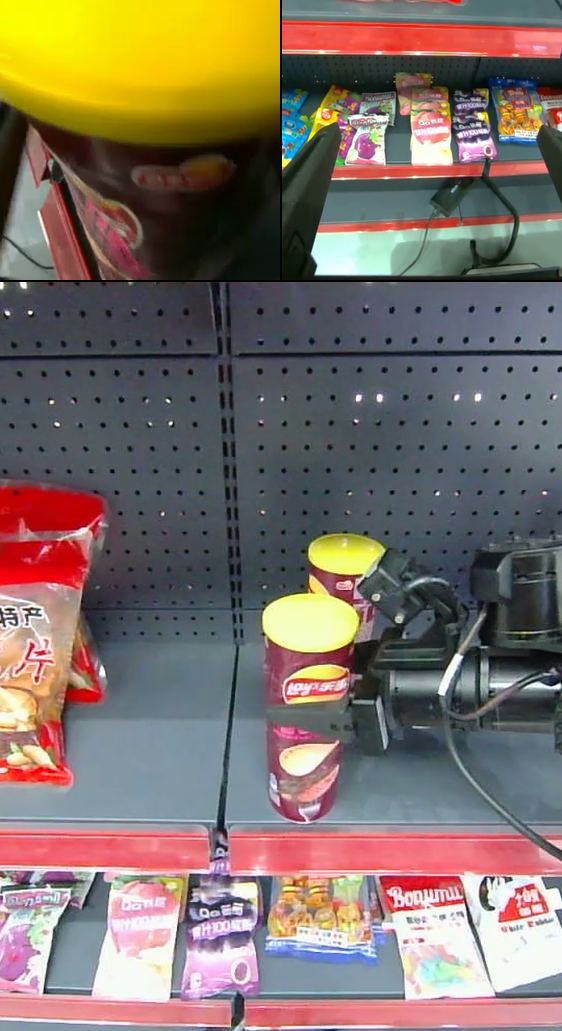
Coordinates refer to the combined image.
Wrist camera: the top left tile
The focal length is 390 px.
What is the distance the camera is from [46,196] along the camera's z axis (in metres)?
0.285

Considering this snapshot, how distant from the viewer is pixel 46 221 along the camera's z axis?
10.93 inches

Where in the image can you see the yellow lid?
[178,6]

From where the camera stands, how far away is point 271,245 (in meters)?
0.238

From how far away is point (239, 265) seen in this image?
234 mm
